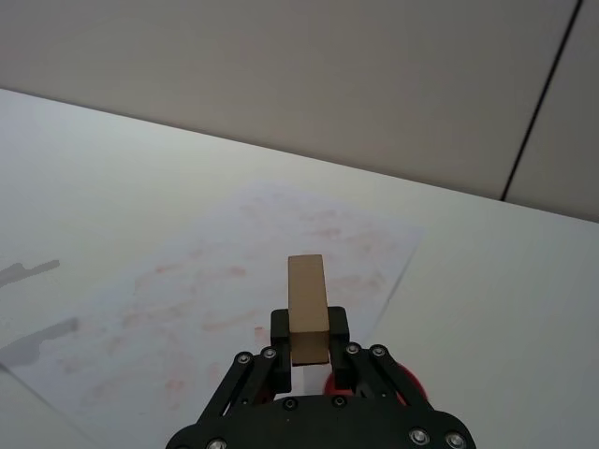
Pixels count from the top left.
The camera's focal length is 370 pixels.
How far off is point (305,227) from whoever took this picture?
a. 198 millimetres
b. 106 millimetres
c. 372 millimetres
c. 372 millimetres
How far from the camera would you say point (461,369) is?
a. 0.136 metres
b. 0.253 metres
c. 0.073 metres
b. 0.253 metres
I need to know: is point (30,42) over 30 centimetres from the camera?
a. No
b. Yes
b. Yes
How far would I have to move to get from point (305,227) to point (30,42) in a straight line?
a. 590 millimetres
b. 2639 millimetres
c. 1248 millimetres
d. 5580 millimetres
a. 590 millimetres
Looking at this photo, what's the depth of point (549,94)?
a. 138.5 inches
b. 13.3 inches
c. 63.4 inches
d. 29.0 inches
b. 13.3 inches
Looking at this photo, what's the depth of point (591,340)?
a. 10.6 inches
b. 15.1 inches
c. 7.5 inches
a. 10.6 inches
